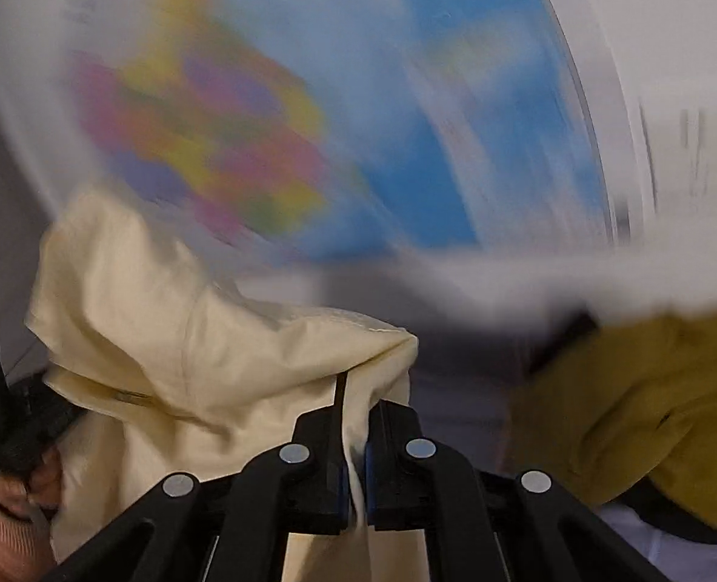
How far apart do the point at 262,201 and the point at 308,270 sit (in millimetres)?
118

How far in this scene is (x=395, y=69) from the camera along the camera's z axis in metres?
0.267

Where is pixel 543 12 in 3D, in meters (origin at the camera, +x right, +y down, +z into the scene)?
(0.128, -0.189, 0.178)

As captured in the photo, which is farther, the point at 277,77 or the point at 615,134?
the point at 277,77

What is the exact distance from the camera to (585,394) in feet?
0.835

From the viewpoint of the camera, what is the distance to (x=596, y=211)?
0.827ft

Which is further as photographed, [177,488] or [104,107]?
[104,107]

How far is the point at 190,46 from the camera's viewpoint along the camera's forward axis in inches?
13.72

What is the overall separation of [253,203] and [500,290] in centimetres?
34.7

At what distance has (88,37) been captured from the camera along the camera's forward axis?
1.350 feet

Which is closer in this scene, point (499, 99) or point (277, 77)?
point (499, 99)

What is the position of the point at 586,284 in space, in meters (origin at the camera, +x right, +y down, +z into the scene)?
(0.211, -0.006, 0.300)

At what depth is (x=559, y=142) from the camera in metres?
0.237

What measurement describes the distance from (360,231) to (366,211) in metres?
0.033

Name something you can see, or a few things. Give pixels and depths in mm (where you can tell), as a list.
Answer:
- mustard garment (700, 412)
- blurred wall map (350, 104): 312 mm

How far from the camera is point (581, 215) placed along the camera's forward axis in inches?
10.31

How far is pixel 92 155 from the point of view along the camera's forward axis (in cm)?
69.0

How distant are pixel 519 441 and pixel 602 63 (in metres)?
0.306
